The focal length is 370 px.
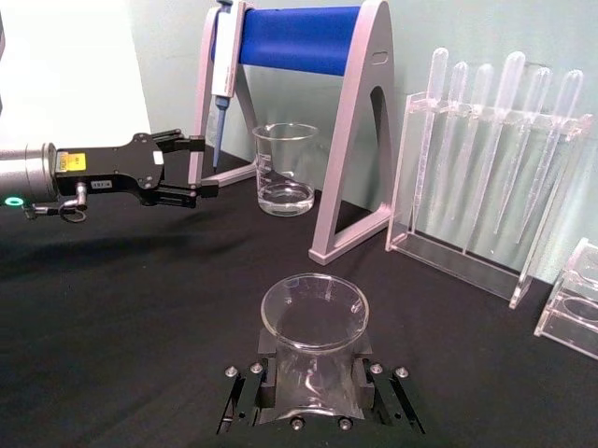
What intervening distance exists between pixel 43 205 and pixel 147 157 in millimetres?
122

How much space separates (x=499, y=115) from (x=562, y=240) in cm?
15.7

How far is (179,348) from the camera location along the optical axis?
318mm

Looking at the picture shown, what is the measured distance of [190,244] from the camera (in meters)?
0.47

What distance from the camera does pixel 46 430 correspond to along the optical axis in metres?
0.26

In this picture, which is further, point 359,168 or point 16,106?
point 16,106

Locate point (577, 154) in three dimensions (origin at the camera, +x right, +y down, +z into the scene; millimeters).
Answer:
(251, -62, 325)

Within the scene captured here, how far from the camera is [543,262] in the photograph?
0.40m

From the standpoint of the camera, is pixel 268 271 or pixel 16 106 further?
pixel 16 106

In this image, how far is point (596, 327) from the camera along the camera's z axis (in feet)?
0.98

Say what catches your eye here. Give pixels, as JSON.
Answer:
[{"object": "flask", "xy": [313, 313]}]

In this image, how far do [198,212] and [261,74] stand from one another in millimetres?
270

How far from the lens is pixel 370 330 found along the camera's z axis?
339 mm

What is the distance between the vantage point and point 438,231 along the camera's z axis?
482 mm

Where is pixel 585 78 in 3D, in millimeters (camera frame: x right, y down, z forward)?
(256, -129, 323)

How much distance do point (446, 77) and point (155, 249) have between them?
379 millimetres

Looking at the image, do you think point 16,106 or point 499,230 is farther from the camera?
point 16,106

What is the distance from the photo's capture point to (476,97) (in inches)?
13.52
